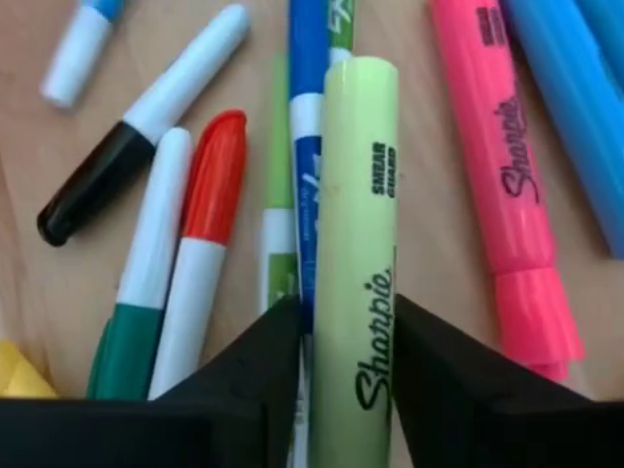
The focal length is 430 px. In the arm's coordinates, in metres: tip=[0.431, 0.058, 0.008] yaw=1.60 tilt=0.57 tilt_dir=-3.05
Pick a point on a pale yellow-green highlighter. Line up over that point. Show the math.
Pale yellow-green highlighter: at (353, 249)
Where the gripper would land: (337, 309)
Offset right in the picture ≈ 0.002 m
Offset up in the picture ≈ 0.010 m
Picture right, in the arm's axes = (cos(yaw), sin(yaw)) = (cos(1.60), sin(1.60)) = (-0.029, 1.000)
Picture up, in the arm's axes = (-sin(yaw), cos(yaw)) = (-1.000, -0.029)
Move = offset right · picture right + offset up · picture up = 0.002 · (-0.029, 1.000) + 0.010 · (-1.000, -0.029) = (-0.010, 0.002) m
Target = tip + move = (0.431, 0.058) + (-0.010, 0.002) = (0.421, 0.060) m
Length of the move = √((-0.010)² + 0.002²) = 0.010 m
Lined up already (within 0.02 m)? 0.010 < 0.02, so yes
